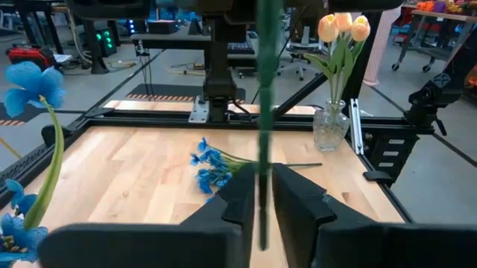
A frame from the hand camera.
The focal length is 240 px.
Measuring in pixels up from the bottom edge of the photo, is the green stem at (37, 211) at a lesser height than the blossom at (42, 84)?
yes
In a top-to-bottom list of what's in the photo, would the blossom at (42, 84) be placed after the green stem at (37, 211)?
no
